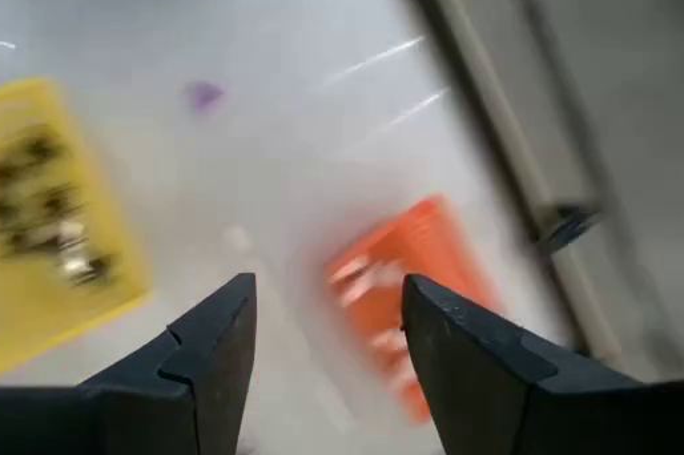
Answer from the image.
In the pointing direction, the distance still to close between the jaws and the orange basket near (441, 250) is 251 millimeters.
Seen from the wrist camera, the orange basket near (441, 250) is offset from the fingertips by 113 millimeters right.
